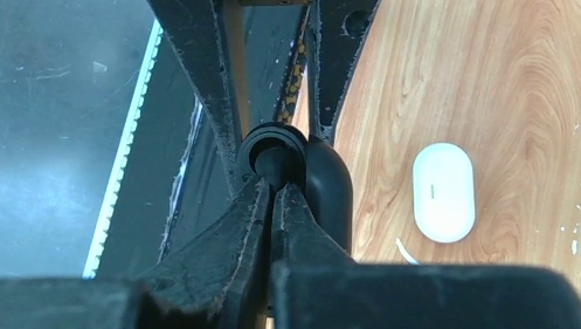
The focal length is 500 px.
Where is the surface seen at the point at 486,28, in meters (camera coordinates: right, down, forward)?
(0.143, -0.099, 0.358)

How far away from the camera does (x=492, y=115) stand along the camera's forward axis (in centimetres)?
35.3

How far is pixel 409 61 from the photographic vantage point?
1.218ft

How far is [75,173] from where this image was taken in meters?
0.44

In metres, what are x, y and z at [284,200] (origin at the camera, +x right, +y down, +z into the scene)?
(-0.001, 0.009, 0.127)

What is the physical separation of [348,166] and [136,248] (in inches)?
7.32

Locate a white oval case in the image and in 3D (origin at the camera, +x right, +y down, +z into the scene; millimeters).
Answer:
(444, 192), at (103, 18, 334)

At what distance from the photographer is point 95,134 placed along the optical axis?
0.43 m

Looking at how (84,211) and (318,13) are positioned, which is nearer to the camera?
(318,13)

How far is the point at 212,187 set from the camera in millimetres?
404

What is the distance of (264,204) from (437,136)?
26.4 centimetres

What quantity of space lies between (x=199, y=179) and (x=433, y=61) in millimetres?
204

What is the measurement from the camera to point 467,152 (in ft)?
1.17

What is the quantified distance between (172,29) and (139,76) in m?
0.31

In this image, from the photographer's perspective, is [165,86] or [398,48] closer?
[398,48]

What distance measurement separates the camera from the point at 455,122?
35.9 centimetres

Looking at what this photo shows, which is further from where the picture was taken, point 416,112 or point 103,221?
point 103,221

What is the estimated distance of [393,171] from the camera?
0.37m
